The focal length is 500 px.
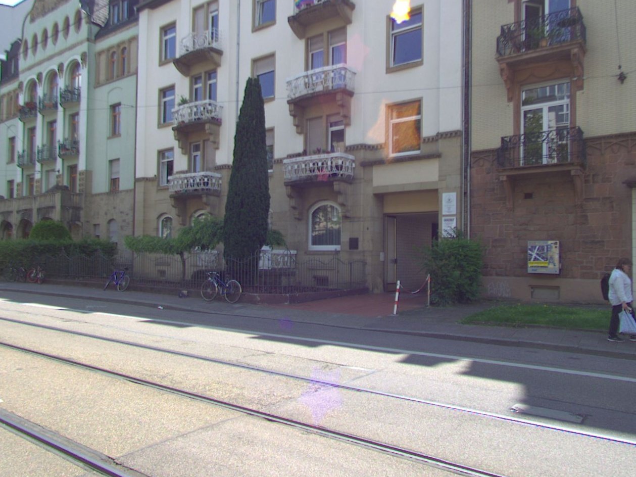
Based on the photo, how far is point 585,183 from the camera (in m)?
15.9

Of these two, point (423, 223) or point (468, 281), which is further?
point (423, 223)

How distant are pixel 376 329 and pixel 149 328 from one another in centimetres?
512

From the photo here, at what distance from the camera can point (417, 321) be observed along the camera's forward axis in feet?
41.3

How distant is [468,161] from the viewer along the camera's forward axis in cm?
1803

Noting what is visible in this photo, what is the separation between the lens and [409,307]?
15400 mm

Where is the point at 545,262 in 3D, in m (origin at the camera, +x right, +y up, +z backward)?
(7.15, -0.74, -16.13)

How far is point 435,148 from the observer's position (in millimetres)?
18817

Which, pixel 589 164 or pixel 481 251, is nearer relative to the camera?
pixel 589 164

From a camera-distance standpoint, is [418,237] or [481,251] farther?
[418,237]

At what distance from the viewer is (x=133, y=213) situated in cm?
2943

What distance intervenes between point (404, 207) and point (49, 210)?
23509mm

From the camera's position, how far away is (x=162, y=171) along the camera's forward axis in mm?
29045

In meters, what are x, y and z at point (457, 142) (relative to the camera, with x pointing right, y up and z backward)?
(4.93, 3.28, -18.00)

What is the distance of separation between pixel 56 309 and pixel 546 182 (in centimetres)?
1564

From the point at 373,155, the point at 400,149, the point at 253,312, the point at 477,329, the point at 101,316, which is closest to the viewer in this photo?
the point at 477,329

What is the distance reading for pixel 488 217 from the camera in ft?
57.4

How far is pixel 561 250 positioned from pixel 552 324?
5.78m

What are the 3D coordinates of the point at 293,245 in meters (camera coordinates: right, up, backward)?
(-1.10, -0.29, -22.06)

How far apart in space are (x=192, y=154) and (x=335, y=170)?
10.3 m

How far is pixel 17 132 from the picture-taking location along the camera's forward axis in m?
38.0

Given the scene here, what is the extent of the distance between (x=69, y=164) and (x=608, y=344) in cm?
3332

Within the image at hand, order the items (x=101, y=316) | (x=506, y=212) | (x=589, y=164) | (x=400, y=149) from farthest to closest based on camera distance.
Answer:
(x=400, y=149), (x=506, y=212), (x=589, y=164), (x=101, y=316)
